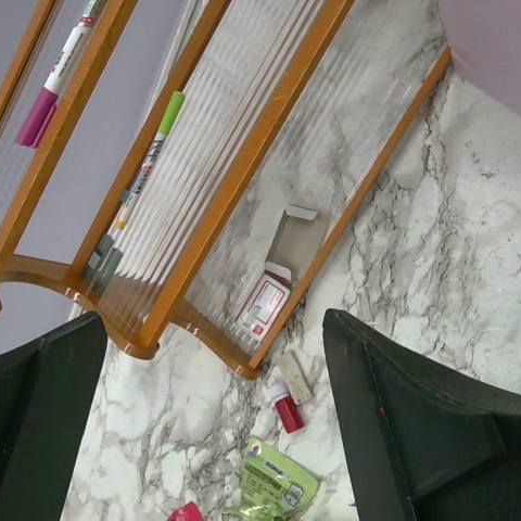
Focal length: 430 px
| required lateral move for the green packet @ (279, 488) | right |
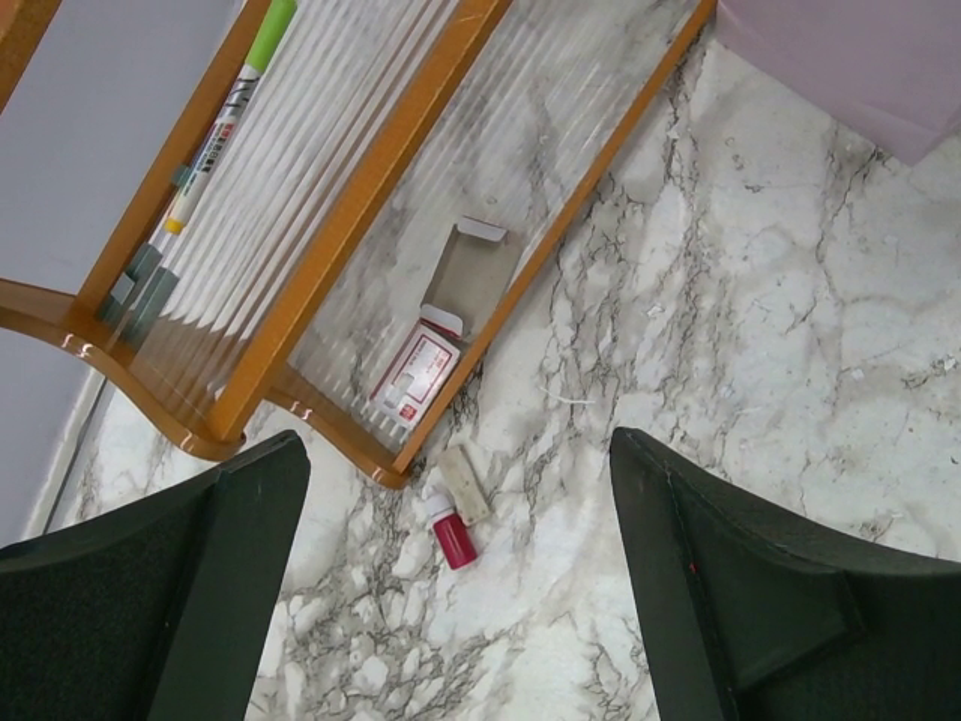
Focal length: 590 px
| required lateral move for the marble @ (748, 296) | right |
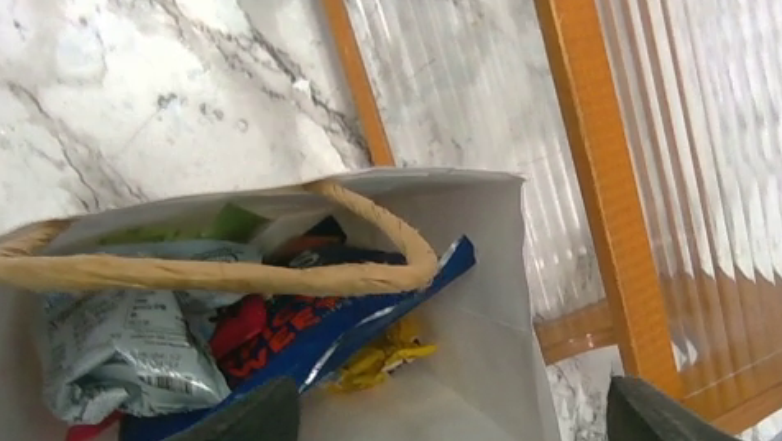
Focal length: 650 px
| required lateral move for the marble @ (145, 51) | left |
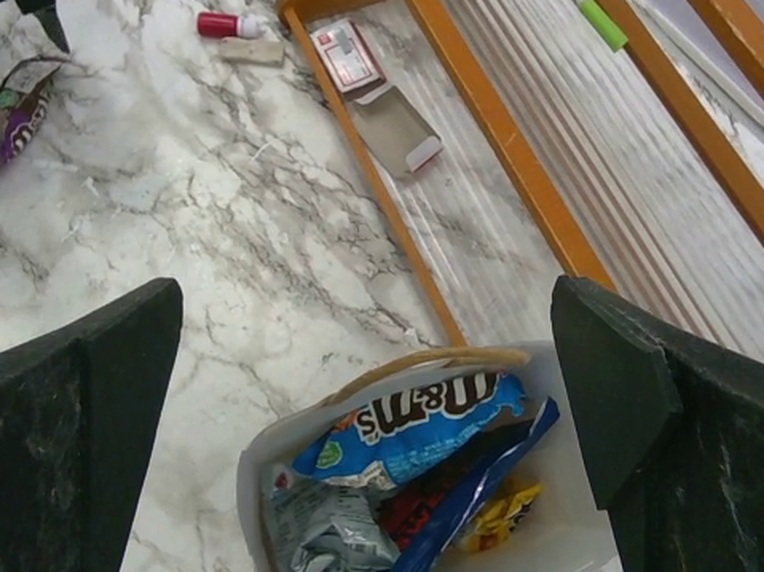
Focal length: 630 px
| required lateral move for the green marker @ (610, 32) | right |
